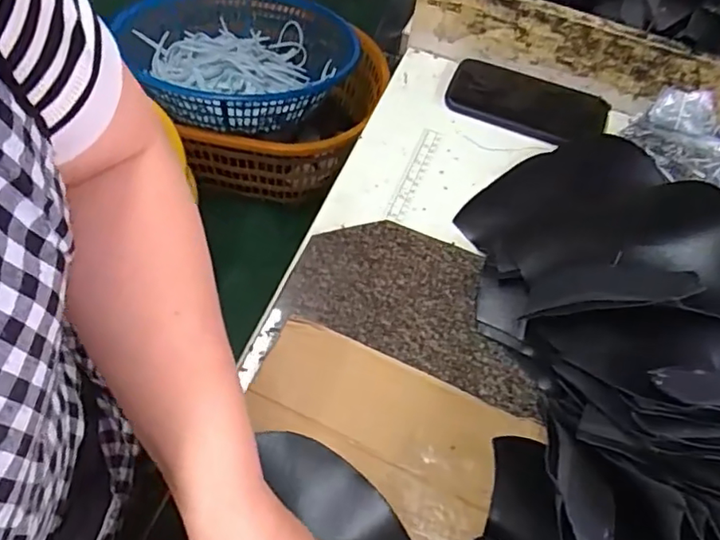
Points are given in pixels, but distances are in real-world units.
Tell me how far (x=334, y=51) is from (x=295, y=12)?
0.137 meters

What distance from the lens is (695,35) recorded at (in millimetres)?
604

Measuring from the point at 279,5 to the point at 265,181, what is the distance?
0.461m

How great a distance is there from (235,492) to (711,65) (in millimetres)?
622

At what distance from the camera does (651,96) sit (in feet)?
2.140

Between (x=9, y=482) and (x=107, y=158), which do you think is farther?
(x=107, y=158)

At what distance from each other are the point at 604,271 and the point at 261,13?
4.259ft

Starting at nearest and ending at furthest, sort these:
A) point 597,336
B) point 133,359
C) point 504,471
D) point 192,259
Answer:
point 133,359, point 192,259, point 504,471, point 597,336

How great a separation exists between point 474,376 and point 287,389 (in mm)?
148

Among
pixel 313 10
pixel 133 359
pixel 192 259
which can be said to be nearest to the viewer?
pixel 133 359

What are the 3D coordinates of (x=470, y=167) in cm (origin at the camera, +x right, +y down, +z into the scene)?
(11.4, -10.7, 60.4)

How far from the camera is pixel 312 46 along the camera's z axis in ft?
4.835

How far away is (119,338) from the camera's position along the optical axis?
26.6 cm

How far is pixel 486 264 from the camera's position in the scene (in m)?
0.514

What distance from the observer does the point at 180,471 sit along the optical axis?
280 mm

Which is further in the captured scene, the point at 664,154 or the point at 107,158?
the point at 664,154

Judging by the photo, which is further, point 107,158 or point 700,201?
point 700,201

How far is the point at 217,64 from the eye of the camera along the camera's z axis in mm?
1285

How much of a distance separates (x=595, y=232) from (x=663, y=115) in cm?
22.6

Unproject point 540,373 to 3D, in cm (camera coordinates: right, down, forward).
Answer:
(14.3, 8.2, 46.3)

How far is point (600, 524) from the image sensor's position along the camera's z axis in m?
0.329

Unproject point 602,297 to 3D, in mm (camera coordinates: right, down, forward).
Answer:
(169, 19, 410)

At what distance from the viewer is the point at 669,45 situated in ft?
1.995
